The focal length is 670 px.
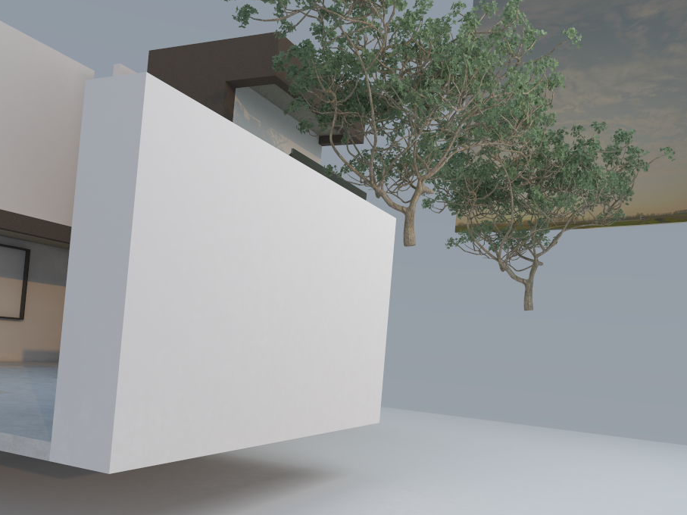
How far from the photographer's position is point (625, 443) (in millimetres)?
13114

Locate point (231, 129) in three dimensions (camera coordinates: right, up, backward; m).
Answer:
(-0.79, 0.90, -4.83)

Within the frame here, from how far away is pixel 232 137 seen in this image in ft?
15.9

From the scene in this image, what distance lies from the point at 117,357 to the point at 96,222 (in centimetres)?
84

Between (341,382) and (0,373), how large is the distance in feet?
15.6

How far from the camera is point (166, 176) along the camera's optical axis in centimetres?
420

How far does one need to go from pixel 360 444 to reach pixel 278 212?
557 cm

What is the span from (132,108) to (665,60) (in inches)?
740

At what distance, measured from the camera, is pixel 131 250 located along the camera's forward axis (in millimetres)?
3921

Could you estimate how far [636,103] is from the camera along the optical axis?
19.6 metres

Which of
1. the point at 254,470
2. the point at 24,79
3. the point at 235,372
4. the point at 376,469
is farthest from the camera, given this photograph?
the point at 24,79

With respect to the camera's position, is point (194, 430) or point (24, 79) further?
point (24, 79)

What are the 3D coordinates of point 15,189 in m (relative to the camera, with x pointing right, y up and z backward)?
(-5.82, 1.19, -11.97)

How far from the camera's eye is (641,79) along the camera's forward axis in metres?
19.6

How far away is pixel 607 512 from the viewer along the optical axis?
22.0 ft

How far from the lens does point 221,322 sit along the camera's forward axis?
473 centimetres

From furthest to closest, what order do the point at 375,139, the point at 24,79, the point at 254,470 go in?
the point at 24,79, the point at 375,139, the point at 254,470

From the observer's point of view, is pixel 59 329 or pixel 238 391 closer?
pixel 238 391

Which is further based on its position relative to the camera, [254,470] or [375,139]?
[375,139]

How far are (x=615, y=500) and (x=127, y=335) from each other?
19.6 feet

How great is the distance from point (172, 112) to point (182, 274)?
1012 millimetres

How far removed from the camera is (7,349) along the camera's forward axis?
38.6 feet

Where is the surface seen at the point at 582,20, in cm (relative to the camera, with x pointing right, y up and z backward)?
(719, 712, -2111)
